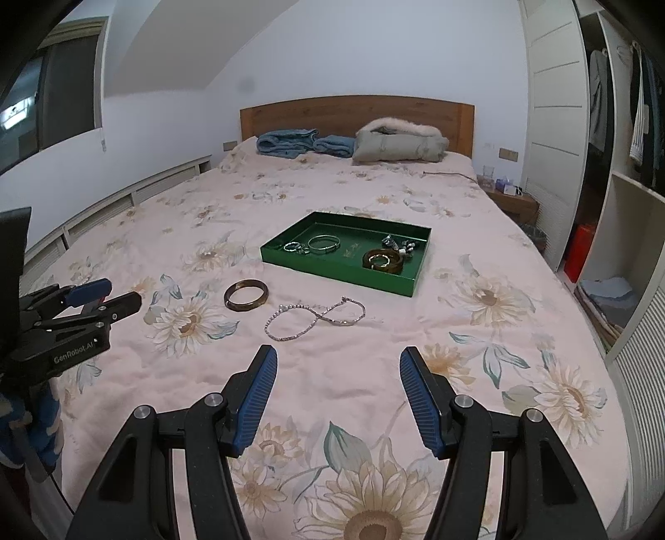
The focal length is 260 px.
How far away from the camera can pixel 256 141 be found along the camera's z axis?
5.362 ft

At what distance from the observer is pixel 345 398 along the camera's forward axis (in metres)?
0.257

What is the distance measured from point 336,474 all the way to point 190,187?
152.7cm

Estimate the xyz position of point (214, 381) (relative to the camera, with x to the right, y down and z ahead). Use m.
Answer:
(-0.154, 0.122, 0.273)

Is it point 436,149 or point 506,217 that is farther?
point 436,149

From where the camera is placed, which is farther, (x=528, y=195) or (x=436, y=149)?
(x=528, y=195)

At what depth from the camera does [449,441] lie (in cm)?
6.0

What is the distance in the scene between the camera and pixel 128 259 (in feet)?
1.778

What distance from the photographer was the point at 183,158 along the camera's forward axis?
1779 mm

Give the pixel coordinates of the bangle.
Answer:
(246, 295)

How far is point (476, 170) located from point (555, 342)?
70.07 inches

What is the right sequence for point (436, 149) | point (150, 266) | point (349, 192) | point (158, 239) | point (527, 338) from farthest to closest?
point (436, 149), point (349, 192), point (158, 239), point (150, 266), point (527, 338)

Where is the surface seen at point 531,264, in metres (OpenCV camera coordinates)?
(0.437, -0.042, 0.460)

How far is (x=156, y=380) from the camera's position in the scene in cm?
26.3

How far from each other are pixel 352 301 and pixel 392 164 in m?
1.190

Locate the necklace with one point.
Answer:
[315, 317]

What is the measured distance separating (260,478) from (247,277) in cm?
34.3

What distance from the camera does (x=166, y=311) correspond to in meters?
0.367

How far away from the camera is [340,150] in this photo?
58.04 inches
